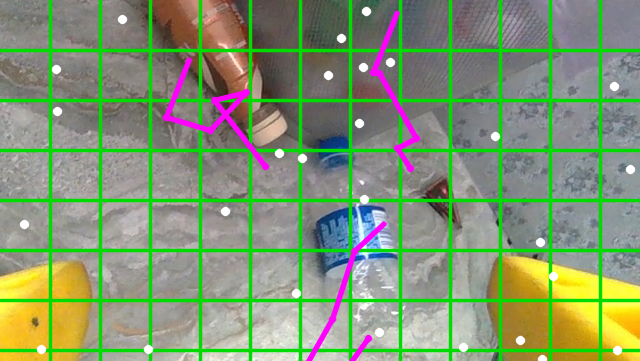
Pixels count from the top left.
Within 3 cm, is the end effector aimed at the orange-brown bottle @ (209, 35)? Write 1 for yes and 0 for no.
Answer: 0
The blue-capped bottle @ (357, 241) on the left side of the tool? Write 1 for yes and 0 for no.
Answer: 0
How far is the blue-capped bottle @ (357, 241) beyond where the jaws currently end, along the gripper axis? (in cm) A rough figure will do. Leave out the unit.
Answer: 19
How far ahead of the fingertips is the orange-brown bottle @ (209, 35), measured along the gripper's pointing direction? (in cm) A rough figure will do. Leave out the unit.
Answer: 26
